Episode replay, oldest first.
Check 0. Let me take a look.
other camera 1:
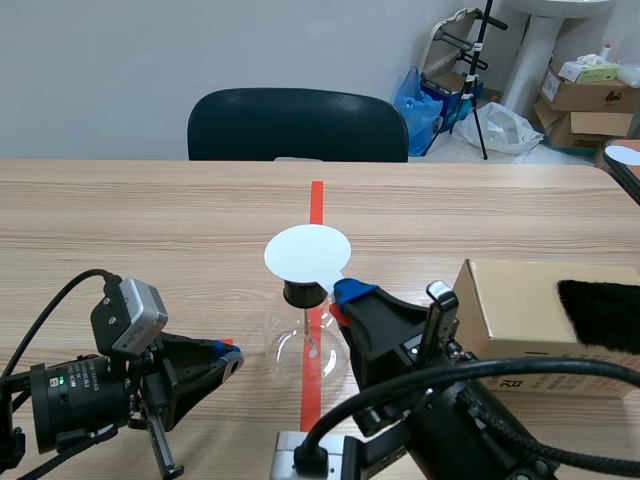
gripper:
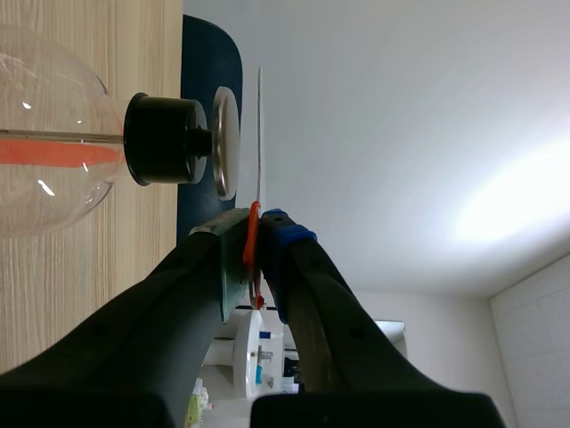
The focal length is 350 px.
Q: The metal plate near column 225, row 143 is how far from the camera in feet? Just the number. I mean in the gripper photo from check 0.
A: 0.4
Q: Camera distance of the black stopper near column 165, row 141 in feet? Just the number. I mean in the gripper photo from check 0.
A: 0.4
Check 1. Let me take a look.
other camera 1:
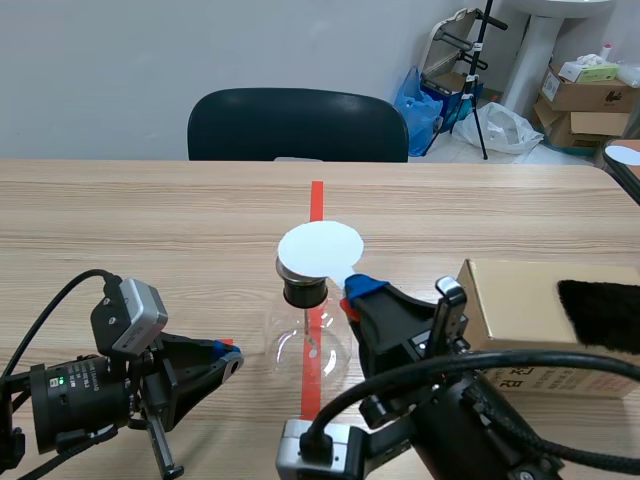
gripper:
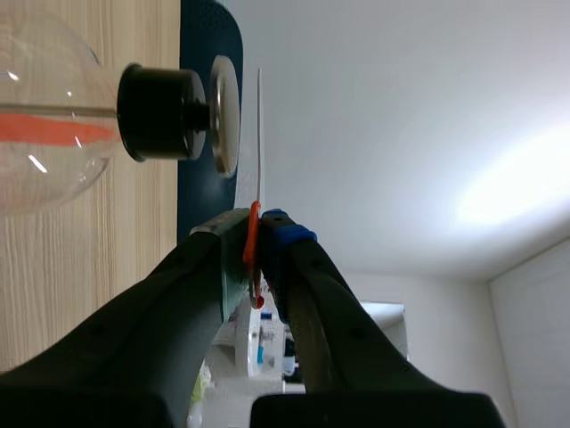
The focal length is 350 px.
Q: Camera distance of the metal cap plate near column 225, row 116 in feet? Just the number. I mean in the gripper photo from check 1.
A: 0.4
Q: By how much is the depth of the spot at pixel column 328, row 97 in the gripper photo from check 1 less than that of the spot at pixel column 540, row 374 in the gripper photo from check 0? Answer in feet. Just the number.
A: 2.7
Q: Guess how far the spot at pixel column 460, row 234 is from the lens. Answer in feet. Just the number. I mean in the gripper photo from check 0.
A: 5.9
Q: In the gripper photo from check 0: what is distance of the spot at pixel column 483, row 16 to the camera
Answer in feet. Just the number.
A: 3.0
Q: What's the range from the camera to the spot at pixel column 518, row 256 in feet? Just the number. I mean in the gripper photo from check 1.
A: 7.1
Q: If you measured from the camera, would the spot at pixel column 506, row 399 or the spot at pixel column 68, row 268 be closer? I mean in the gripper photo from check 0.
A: spot at pixel column 68, row 268
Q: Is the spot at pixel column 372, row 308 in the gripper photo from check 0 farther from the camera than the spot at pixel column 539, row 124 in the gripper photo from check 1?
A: yes
